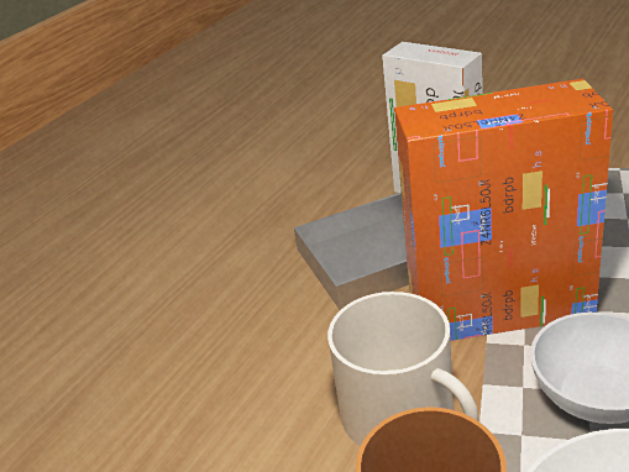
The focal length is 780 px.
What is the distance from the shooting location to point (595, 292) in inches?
26.25

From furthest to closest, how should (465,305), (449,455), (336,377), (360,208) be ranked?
(360,208) → (465,305) → (336,377) → (449,455)

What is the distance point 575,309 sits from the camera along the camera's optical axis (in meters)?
0.676

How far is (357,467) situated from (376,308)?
0.593 feet

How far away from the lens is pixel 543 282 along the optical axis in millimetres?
656

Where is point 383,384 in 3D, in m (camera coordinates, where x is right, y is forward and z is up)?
(0.048, 0.550, -0.104)

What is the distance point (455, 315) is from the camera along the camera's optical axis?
66.8 centimetres

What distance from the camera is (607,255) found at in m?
0.753

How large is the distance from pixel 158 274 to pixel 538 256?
39.4cm

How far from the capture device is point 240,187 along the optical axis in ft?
3.133

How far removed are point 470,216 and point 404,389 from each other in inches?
5.88

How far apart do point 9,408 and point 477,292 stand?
41.7 cm

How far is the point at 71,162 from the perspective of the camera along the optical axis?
107.1cm

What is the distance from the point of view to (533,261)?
0.643 meters

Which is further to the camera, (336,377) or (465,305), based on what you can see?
(465,305)

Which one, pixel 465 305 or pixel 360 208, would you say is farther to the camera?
pixel 360 208

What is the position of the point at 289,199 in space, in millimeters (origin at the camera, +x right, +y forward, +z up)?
(-29, 916, 43)
